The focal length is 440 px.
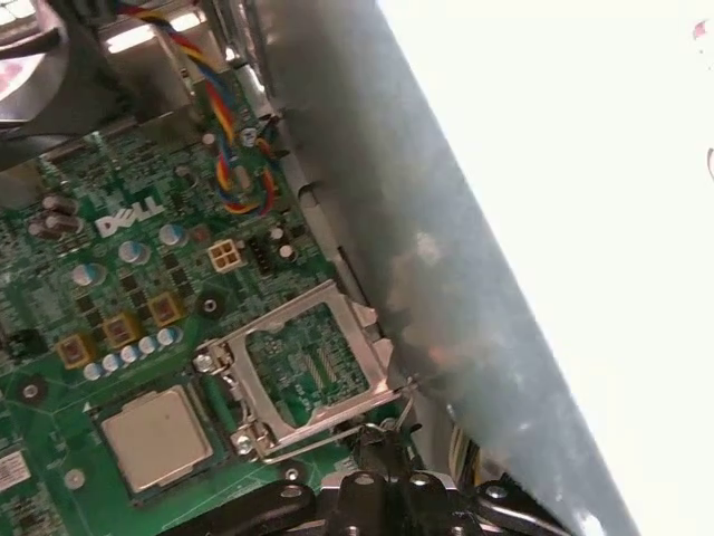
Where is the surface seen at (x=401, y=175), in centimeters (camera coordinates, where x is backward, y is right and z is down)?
(-6.4, 0.6, -1.4)

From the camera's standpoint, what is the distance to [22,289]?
17.2 centimetres

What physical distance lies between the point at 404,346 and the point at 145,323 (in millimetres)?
105

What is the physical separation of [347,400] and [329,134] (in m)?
0.10

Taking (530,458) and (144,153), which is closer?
(530,458)

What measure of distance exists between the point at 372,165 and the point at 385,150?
12 millimetres

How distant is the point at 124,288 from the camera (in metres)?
0.17

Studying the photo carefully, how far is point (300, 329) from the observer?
0.598ft

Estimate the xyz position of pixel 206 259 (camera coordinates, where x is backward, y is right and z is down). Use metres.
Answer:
(-0.180, -0.061, -0.006)

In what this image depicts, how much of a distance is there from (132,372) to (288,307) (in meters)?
0.07

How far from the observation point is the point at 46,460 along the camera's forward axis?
6.68 inches

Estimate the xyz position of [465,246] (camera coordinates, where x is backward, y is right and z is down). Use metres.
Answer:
(-0.053, 0.013, -0.003)

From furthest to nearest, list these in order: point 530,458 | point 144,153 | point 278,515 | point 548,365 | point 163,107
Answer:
point 144,153 > point 163,107 > point 278,515 > point 530,458 > point 548,365

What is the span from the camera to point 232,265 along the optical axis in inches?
6.63

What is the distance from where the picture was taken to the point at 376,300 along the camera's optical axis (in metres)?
0.16

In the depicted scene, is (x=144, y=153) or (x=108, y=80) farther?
(x=144, y=153)

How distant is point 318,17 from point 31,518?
205mm

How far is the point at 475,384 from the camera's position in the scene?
0.08 metres

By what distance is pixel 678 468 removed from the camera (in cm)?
4.3

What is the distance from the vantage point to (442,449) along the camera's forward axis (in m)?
0.19

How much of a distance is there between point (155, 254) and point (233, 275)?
3.2 centimetres

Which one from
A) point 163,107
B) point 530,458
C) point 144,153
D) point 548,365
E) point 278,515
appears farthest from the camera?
point 144,153

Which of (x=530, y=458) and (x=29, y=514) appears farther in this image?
(x=29, y=514)
